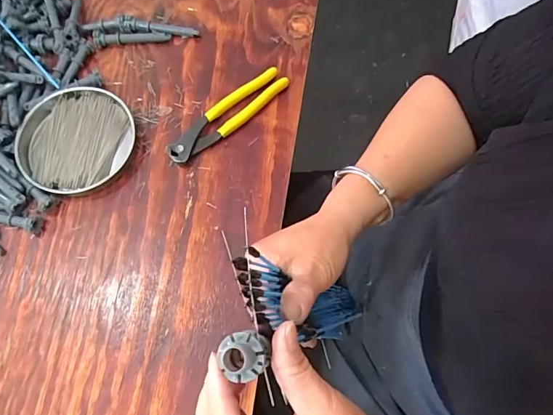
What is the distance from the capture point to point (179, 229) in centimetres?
45.2

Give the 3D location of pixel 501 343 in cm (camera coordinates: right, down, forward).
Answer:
(13.7, 8.3, 26.4)

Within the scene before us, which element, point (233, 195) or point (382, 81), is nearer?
point (233, 195)

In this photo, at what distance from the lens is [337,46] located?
1500mm

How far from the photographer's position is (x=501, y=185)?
0.919ft

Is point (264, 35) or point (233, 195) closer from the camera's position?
point (233, 195)

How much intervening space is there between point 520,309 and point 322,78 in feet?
3.954

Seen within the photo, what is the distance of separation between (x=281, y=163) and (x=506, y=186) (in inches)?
9.68

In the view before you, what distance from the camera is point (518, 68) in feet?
0.998

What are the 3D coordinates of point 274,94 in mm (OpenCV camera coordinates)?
(-3, -136, 500)

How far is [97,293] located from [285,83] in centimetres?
32.0

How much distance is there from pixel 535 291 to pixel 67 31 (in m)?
0.546

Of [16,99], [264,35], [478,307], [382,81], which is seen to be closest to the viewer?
[478,307]

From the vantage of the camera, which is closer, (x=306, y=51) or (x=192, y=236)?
(x=192, y=236)

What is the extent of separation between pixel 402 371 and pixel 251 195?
0.836 feet

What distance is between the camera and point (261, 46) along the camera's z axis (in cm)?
53.9

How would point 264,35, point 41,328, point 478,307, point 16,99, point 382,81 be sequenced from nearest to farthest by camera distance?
1. point 478,307
2. point 41,328
3. point 16,99
4. point 264,35
5. point 382,81

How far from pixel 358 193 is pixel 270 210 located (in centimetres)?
13.6

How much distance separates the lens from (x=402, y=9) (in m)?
1.586

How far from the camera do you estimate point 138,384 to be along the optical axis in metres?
0.394

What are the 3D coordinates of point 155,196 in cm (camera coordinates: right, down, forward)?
(-13.6, -1.2, 46.1)

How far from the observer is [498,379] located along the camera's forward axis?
10.32 inches

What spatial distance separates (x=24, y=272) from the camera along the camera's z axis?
433mm
